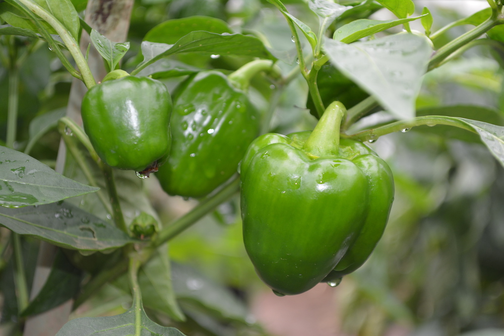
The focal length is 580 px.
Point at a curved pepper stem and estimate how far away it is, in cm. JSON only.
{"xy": [326, 132], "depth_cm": 32.1}
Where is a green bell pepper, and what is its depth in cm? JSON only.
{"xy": [311, 203], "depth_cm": 29.8}
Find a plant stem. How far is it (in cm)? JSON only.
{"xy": [408, 125], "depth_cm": 32.3}
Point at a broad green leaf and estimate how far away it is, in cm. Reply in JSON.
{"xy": [209, 47], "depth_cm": 33.1}
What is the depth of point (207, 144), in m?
0.386
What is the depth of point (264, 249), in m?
0.311
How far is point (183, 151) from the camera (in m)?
0.381
